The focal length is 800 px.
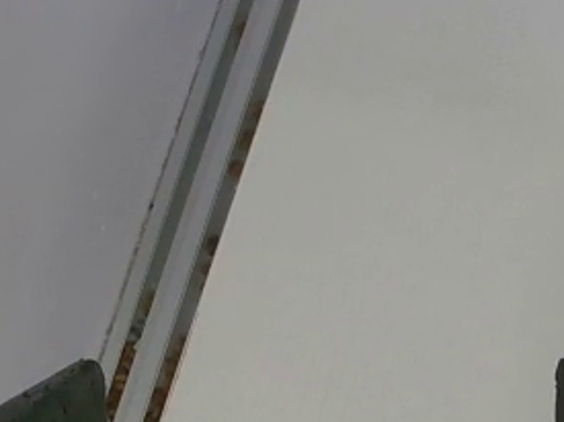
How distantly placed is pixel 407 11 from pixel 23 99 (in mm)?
171

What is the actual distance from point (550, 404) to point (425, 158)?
0.12m

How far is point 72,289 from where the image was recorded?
398 mm

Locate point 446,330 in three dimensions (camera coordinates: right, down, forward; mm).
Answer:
(69, 51, 330)

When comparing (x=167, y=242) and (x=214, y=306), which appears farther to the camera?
(x=167, y=242)

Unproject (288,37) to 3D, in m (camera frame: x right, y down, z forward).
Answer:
(0.004, -0.081, 0.387)

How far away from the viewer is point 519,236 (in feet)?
1.07

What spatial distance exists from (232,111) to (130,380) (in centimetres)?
14.5

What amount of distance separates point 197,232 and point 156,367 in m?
0.07

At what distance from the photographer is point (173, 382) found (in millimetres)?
370

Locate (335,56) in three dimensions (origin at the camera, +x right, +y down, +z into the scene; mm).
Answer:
(25, -71, 375)

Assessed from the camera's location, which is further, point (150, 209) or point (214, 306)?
point (150, 209)

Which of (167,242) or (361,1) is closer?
(361,1)

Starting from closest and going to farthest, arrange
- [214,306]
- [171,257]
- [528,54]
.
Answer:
1. [528,54]
2. [214,306]
3. [171,257]

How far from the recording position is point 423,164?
1.146 ft

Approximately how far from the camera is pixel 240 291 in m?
0.37

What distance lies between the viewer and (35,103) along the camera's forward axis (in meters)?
0.34

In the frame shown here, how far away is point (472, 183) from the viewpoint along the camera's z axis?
0.34m

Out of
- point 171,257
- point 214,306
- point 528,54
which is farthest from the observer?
point 171,257

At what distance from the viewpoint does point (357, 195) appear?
0.36 m

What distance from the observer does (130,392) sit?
39.9 cm

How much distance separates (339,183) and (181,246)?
0.313 ft

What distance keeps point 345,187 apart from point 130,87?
0.390ft
